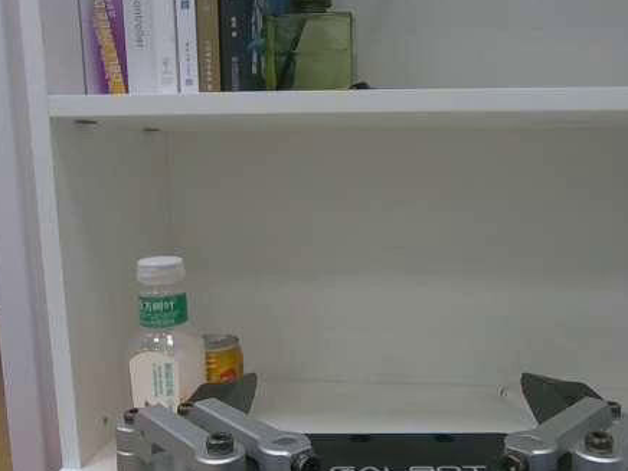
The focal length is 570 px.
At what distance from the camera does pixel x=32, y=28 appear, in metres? 0.499
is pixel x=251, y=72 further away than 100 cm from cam No
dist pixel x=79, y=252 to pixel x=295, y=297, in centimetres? 28.0
